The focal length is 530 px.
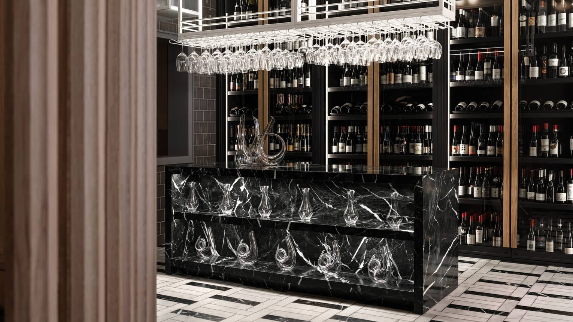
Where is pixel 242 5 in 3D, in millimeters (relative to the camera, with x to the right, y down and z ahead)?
(-601, -2144, 7273)

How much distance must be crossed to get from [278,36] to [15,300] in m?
4.53

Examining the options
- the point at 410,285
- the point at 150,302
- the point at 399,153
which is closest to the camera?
the point at 150,302

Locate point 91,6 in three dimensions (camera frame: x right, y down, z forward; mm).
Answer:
(-202, -161, 548)

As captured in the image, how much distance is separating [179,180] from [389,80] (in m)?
2.71

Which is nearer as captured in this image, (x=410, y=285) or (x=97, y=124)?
(x=97, y=124)

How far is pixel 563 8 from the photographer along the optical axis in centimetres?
529

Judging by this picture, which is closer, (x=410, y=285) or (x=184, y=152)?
(x=410, y=285)

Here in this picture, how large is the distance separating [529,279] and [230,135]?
4.22 m

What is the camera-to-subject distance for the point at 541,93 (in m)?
5.49

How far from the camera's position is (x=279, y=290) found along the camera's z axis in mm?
4527

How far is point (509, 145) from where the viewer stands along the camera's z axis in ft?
18.3

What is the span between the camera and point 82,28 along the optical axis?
1.78 ft

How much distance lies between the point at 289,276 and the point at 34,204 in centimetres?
402

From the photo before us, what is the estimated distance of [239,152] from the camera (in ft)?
16.9

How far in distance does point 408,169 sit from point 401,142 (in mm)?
1819

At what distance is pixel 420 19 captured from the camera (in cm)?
408

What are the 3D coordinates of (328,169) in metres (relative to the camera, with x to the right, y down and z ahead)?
(0.36, 0.07, 4.47)

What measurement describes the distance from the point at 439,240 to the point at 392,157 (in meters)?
2.16

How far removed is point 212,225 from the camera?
5086 millimetres

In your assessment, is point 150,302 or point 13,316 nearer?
point 13,316

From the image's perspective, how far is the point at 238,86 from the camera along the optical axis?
7.28m

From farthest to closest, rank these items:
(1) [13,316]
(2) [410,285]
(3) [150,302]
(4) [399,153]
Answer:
(4) [399,153] → (2) [410,285] → (3) [150,302] → (1) [13,316]
